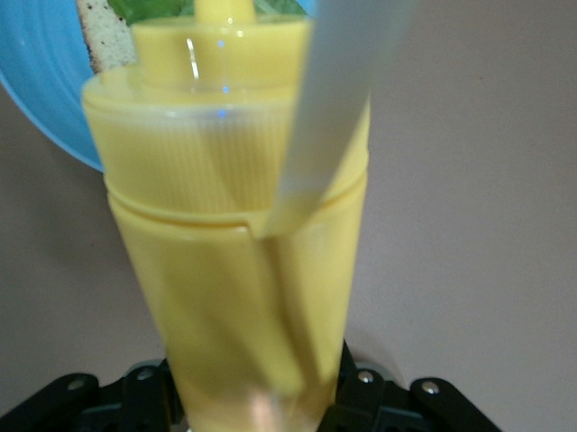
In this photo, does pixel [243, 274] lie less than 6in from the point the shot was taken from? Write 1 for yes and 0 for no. 1
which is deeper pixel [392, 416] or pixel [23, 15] pixel [23, 15]
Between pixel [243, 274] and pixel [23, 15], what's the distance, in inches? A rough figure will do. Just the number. 8
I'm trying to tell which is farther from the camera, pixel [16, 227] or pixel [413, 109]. pixel [413, 109]
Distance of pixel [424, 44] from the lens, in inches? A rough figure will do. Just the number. 9
